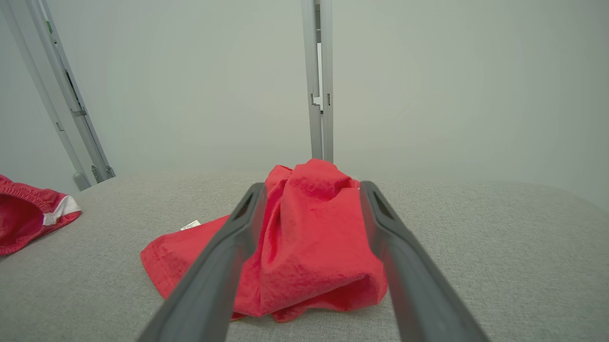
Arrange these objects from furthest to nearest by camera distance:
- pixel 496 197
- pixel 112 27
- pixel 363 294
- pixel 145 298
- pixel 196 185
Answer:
pixel 112 27, pixel 196 185, pixel 496 197, pixel 145 298, pixel 363 294

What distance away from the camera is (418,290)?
0.199 ft

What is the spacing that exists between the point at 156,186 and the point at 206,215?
0.673 feet

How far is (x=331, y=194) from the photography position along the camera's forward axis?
27.8cm

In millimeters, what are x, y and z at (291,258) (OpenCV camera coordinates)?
(-11, 76, 204)

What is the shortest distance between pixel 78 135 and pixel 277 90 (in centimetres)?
90.8

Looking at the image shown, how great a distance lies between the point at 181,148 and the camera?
93.5 cm

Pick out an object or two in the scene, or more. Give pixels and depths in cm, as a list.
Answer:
- garment [304,247]: 20.8 cm

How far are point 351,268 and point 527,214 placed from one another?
1.060 feet

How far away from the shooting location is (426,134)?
2.297ft

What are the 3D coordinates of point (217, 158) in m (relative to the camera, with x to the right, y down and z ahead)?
(-0.339, -0.046, 0.916)

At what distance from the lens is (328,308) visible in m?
0.225

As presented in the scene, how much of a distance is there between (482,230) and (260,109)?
2.242ft

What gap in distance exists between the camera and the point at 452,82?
2.068 ft

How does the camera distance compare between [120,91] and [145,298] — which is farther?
[120,91]

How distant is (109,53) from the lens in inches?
32.92

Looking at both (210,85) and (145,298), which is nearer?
(145,298)

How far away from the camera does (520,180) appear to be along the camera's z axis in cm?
68.7
